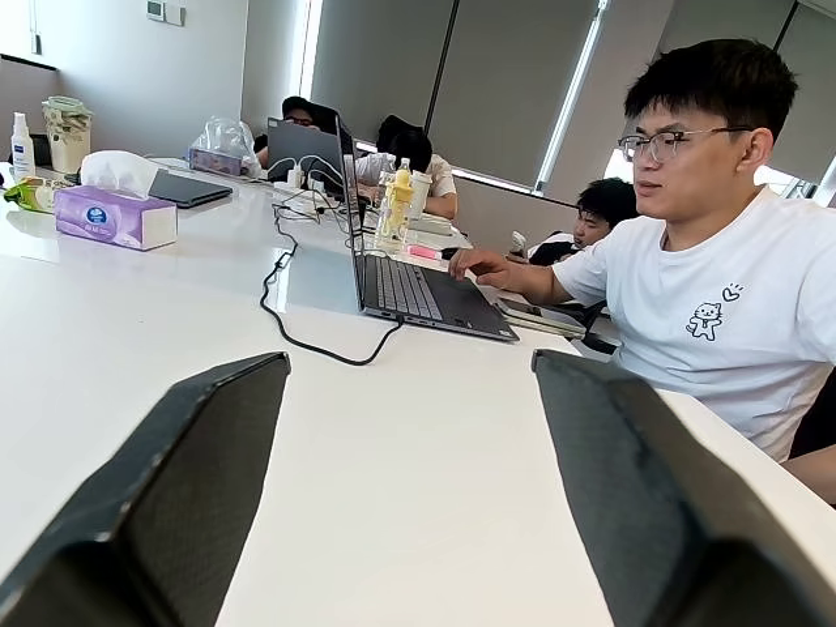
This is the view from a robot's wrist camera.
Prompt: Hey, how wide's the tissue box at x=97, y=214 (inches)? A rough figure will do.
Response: Approximately 3 in.

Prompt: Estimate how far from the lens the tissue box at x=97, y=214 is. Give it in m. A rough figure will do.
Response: Approximately 0.56 m.

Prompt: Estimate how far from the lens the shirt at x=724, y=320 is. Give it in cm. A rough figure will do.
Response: Approximately 68 cm.

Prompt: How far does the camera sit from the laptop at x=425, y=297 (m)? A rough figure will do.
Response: Approximately 0.71 m.

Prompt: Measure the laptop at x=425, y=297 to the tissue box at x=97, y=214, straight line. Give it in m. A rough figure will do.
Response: Approximately 0.50 m.

